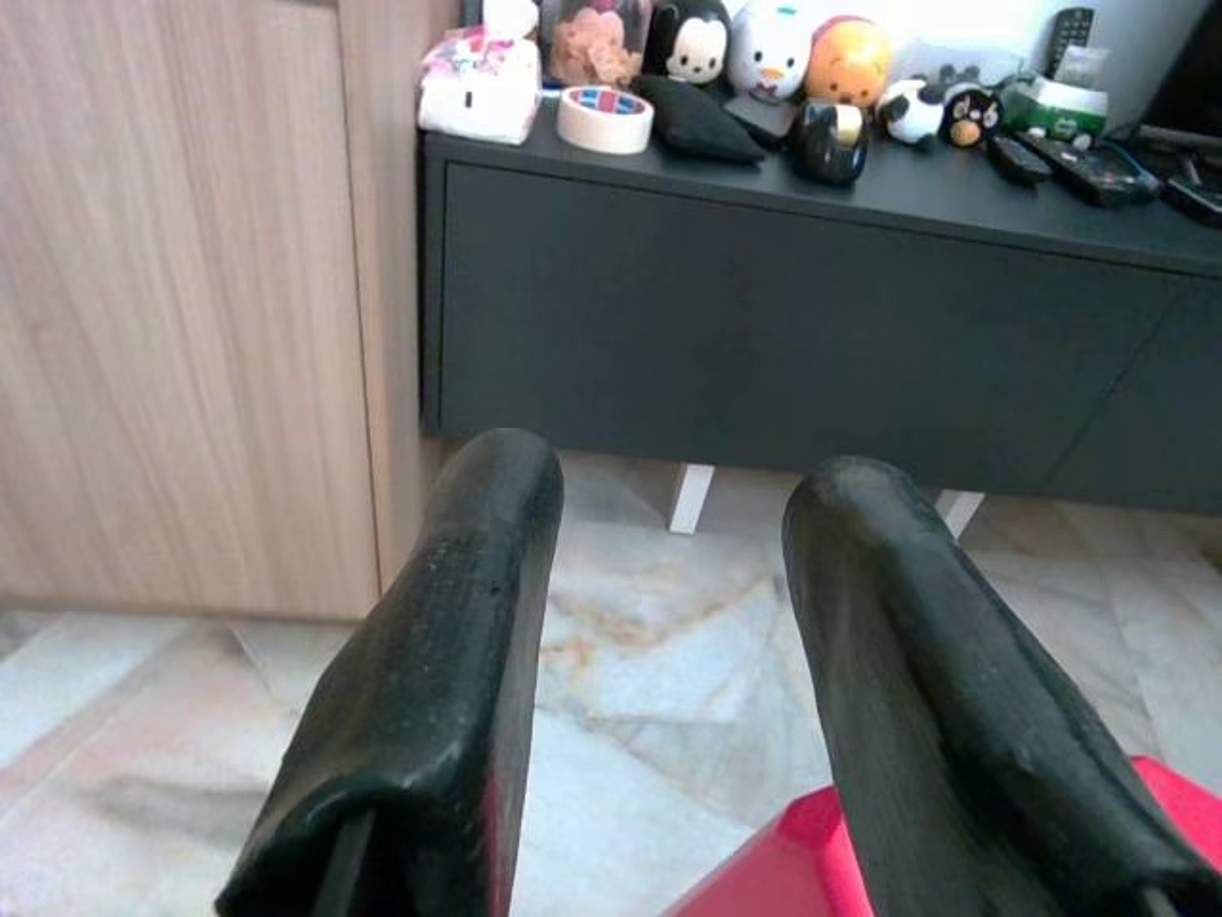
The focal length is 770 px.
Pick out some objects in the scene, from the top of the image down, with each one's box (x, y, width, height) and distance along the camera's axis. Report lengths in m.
1. wooden cabinet: [0, 0, 416, 617], 0.632 m
2. orange round figurine: [806, 15, 86, 92], 0.937 m
3. penguin figurine: [874, 76, 71, 75], 0.909 m
4. panda figurine: [941, 84, 61, 65], 0.959 m
5. masking tape roll: [558, 86, 95, 69], 0.715 m
6. black remote control: [989, 136, 63, 49], 0.902 m

